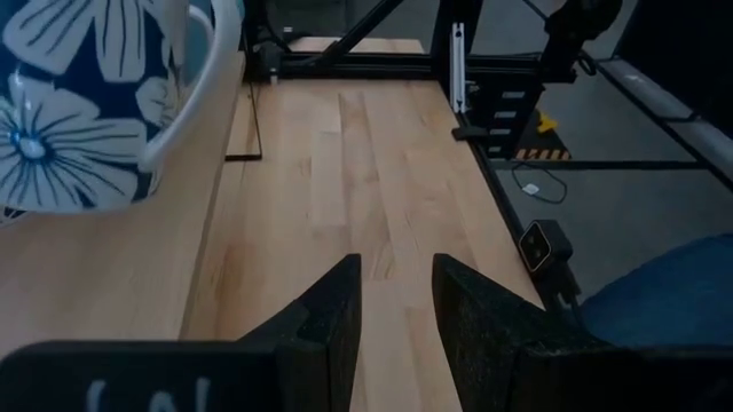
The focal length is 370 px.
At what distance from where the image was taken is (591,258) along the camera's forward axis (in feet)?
4.971

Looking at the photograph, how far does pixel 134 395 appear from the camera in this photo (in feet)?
0.115

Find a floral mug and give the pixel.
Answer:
[80, 109]

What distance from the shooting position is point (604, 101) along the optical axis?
247.2 cm

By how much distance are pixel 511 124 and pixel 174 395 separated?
853 millimetres

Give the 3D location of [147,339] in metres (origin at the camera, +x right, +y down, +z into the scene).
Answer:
(-0.116, 0.068, 0.192)

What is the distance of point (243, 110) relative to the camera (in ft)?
1.975

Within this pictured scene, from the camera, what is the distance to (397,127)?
1.989 ft

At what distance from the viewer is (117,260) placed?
224 millimetres

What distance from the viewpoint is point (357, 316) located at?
0.095 metres

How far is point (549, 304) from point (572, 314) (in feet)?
0.080

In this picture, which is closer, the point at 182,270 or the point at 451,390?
the point at 182,270

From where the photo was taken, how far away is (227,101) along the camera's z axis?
0.354m

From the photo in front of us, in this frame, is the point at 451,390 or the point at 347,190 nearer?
the point at 451,390

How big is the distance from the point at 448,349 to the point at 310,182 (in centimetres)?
42.4

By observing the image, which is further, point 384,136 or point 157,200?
point 384,136

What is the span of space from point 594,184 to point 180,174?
202.1 centimetres

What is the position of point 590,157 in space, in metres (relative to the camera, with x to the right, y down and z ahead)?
(1.212, -0.283, 2.019)
